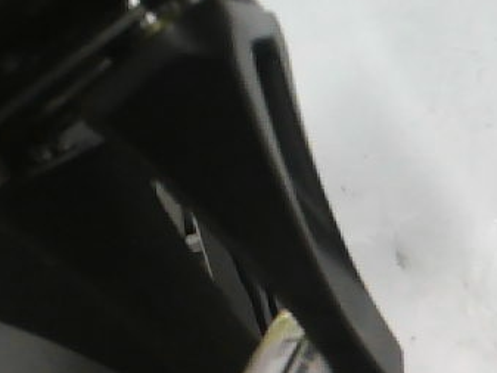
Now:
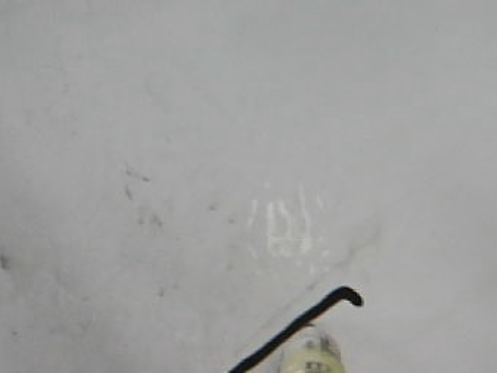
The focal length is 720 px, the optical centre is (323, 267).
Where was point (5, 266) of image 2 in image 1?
[401, 263]
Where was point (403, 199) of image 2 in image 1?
out of view
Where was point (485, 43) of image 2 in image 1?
out of view
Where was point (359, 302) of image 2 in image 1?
out of view
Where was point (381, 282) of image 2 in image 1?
out of view
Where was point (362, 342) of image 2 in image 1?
out of view
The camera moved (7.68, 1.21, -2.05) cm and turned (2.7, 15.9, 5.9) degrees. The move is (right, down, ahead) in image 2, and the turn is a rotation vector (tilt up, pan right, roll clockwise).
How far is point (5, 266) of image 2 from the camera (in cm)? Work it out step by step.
In image 1: (401, 263)
Lens distortion: small
Without the rotation = (401, 263) rotated by (-2.7, -15.9, -5.9) degrees = (201, 300)
Shift in x = 201 - 5 = 196 px
Pixels from centre = 201 - 323 = -122 px
Depth = (focal length * move right - pixels from centre * move ahead) / shift = (720 * 7.68 - (-122) * (-2.05)) / 196 = (5529.6 - 250.1) / 196 = 5279.5 / 196 = 26.9 cm
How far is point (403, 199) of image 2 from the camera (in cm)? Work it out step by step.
In image 1: out of view, so can't triangulate
Estimated depth: about 21.8 cm
